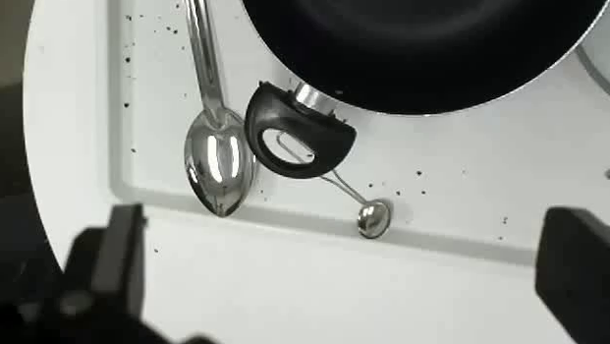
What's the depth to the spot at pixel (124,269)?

5 in.

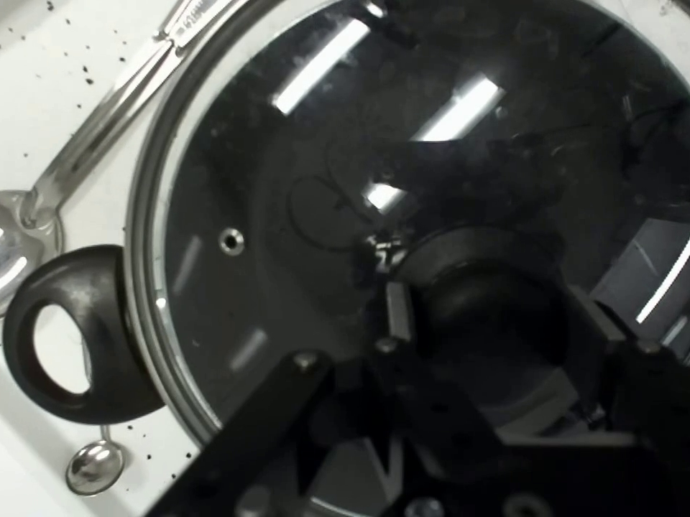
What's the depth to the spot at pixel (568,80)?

7 in.

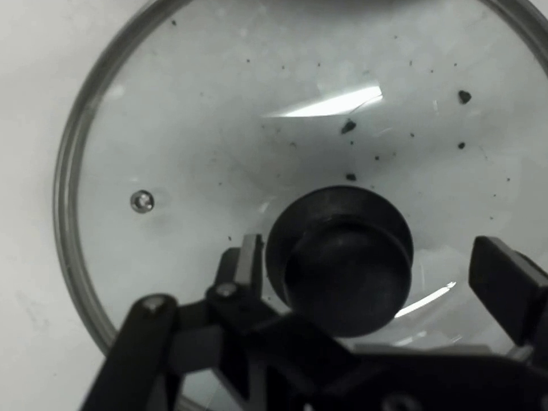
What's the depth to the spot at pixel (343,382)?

3 in.

